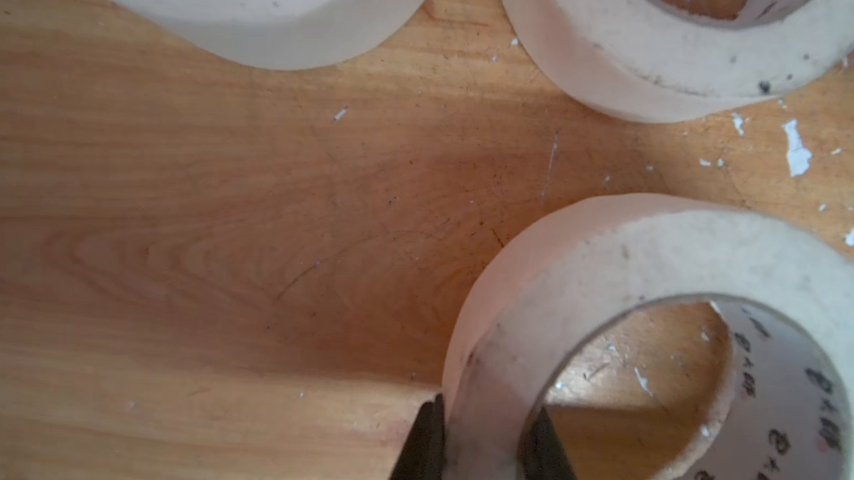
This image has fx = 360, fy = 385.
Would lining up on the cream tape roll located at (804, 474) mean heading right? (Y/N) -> Y
